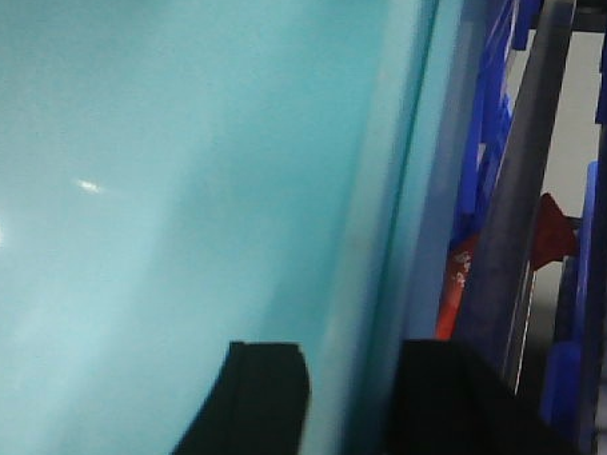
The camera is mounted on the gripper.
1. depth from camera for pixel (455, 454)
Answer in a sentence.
The distance between the lens and pixel (455, 454) is 8.7 centimeters.
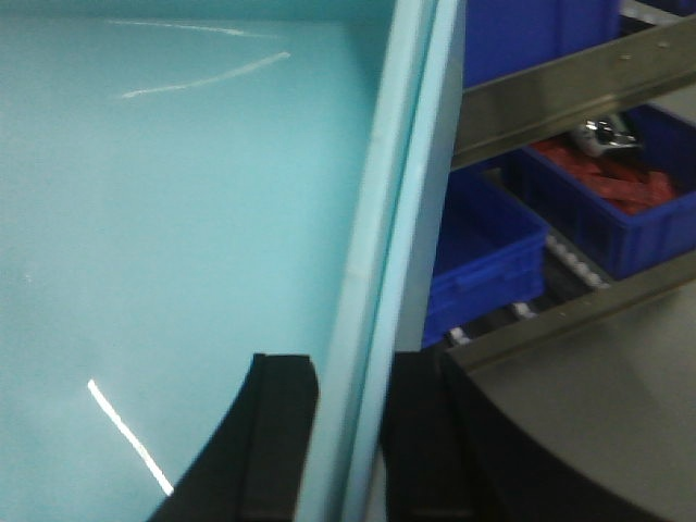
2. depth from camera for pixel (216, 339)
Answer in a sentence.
The distance between the lens and pixel (216, 339) is 17.6 centimeters.
